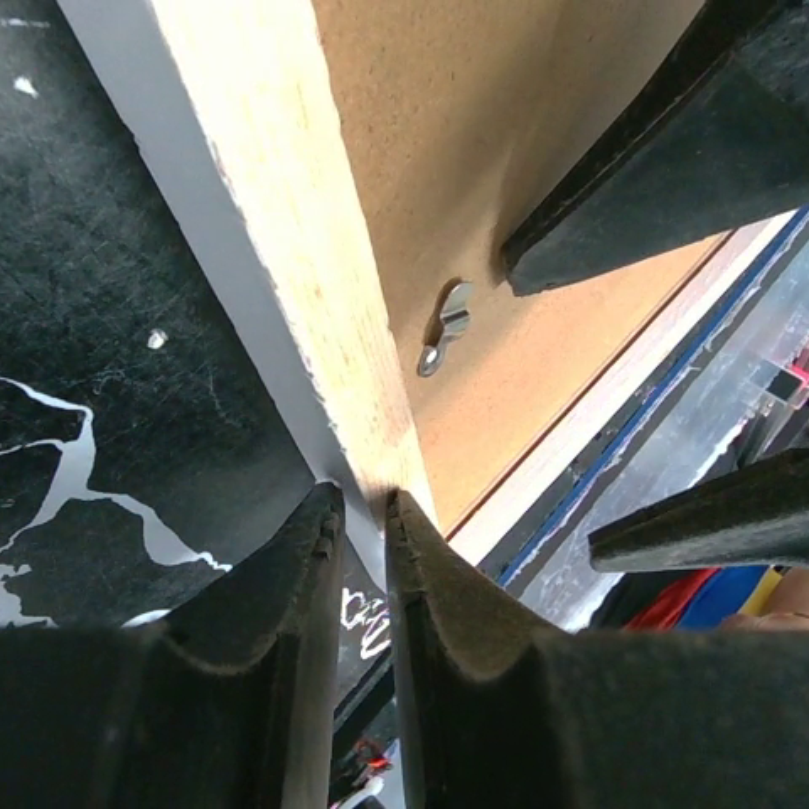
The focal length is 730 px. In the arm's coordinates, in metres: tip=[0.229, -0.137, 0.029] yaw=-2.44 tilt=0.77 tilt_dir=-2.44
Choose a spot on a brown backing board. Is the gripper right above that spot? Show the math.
Brown backing board: pixel (481, 85)
Where the gripper would land: (359, 498)
Offset right in the image ≈ 0.030 m
Offset up in the image ≈ 0.076 m
Image right, in the arm's axes = (cos(yaw), sin(yaw)) = (cos(-2.44), sin(-2.44)) = (-0.764, -0.645)
Image up, in the arm's axes = (-sin(yaw), cos(yaw)) = (0.645, -0.764)
Move = offset right × image right + offset up × image up = 0.030 × (-0.764, -0.645) + 0.076 × (0.645, -0.764) = (0.026, -0.077) m
Goal = tip + move = (0.229, -0.137) + (0.026, -0.077) = (0.255, -0.214) m
Distance to move = √(0.026² + (-0.077)²) = 0.081 m
Lined up (within 0.02 m)? 0.081 ≥ 0.02, so no
